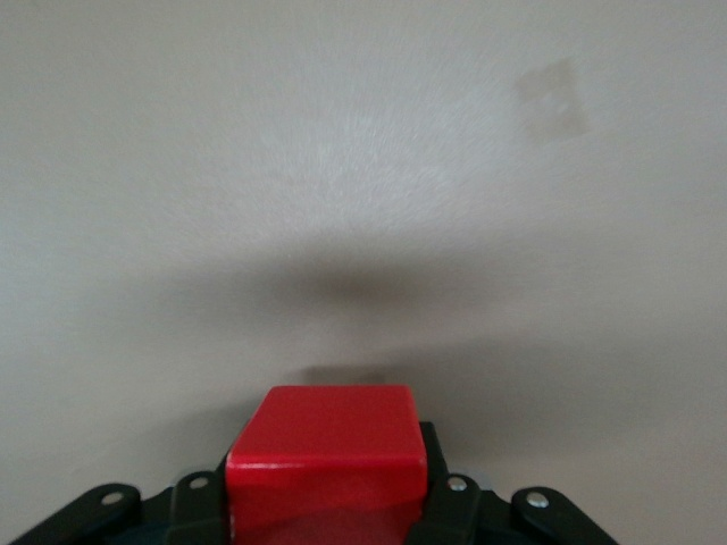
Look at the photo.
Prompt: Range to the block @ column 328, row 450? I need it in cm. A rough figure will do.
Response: 11 centimetres.

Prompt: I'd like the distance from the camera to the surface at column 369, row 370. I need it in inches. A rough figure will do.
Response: 7 inches.

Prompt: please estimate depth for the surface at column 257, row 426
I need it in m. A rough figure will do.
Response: 0.13 metres.

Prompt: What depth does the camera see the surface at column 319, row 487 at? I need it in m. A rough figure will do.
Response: 0.11 metres.

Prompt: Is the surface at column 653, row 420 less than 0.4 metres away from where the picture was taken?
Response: Yep.

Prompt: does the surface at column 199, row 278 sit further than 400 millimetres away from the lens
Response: Nope.

